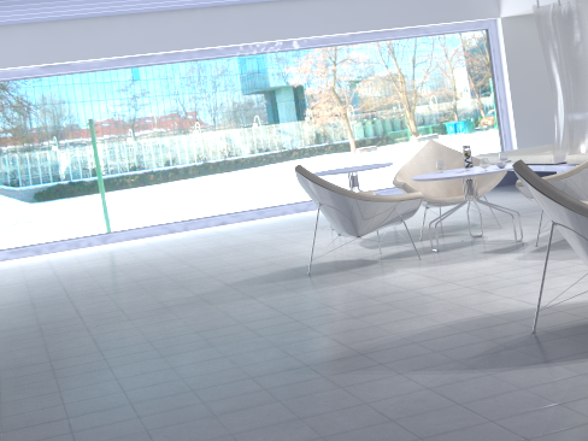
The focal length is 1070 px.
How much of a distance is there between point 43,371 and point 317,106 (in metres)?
9.17

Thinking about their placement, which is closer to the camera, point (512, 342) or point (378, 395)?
point (378, 395)

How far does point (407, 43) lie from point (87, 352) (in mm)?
9618

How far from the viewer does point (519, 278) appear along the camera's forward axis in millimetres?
6008

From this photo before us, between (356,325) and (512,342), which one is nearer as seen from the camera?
(512,342)

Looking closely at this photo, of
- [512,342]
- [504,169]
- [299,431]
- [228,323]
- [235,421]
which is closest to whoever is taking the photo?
[299,431]

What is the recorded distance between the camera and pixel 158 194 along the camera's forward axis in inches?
539

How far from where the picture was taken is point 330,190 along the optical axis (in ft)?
23.5

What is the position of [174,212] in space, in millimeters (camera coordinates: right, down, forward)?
(-1507, -107, 13761)

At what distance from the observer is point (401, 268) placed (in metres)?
7.07

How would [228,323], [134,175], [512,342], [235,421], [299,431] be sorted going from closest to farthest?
1. [299,431]
2. [235,421]
3. [512,342]
4. [228,323]
5. [134,175]

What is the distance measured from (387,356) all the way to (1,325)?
337cm

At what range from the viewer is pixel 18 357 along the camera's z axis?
5918mm

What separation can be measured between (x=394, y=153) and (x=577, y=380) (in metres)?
10.8

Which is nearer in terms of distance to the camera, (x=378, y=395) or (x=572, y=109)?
(x=378, y=395)

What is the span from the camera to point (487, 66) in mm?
14808

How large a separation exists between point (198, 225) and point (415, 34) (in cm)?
347

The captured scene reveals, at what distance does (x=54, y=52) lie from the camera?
37.9 feet

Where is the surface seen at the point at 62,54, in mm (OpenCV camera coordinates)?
(-2457, -1770, 11563)

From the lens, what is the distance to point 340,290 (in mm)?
6515

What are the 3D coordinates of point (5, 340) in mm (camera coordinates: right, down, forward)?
(-1685, 697, 6531)

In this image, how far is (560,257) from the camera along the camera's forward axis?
258 inches

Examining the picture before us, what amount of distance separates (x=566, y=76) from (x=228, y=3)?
4.00 metres
